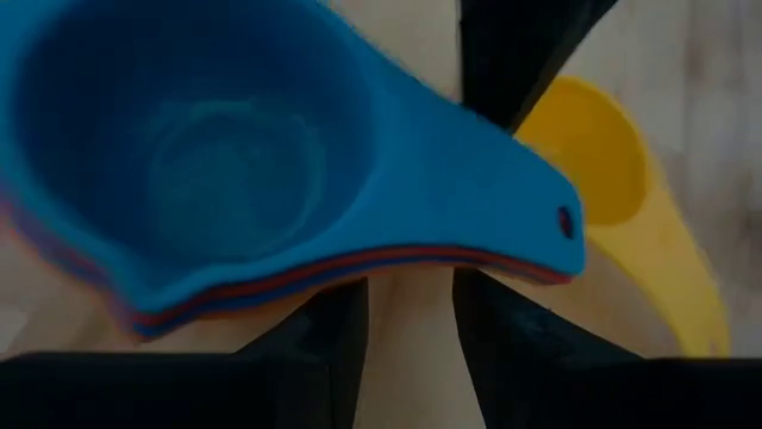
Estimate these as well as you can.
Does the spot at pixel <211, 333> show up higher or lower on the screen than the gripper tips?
lower
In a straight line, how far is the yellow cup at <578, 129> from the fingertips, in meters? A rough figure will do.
0.11 m
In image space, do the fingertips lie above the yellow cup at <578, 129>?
no
